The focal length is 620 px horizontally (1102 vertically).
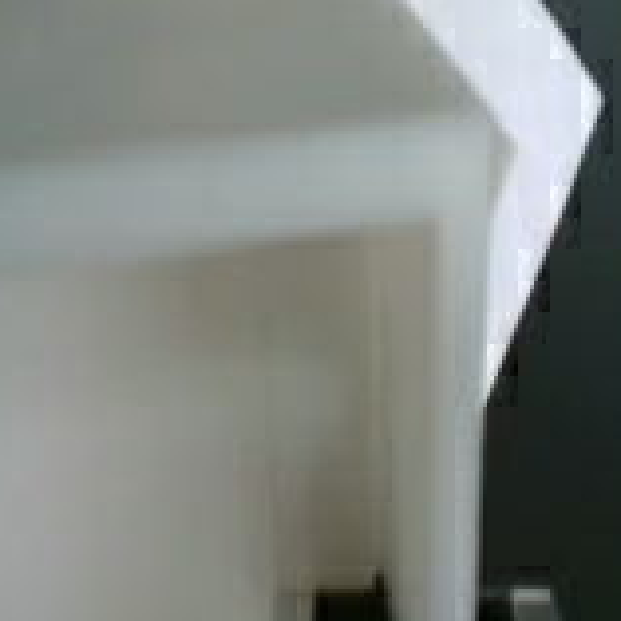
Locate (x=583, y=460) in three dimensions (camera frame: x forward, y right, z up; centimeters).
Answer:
(23.3, 10.5, -3.3)

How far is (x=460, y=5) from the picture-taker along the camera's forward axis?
151 millimetres

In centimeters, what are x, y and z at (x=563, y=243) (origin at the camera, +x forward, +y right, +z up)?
(20.9, 8.7, 1.3)

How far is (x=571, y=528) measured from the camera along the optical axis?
240 mm

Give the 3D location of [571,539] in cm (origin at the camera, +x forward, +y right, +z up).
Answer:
(24.1, 10.4, -5.1)

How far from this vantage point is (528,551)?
0.237 meters

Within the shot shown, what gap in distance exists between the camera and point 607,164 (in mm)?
206

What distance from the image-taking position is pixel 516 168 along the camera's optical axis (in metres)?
0.164

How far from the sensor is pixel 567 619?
0.820 ft

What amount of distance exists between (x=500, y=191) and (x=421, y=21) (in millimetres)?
36

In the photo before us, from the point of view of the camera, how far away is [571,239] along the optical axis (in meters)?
0.210

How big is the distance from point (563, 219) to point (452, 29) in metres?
0.079

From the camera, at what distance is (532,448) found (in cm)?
22.6

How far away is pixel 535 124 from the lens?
163 mm
